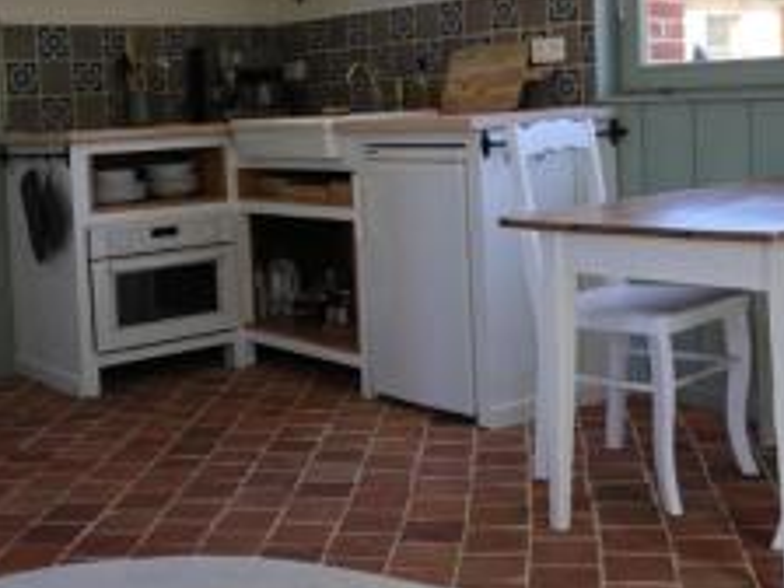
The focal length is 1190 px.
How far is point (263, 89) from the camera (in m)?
5.090
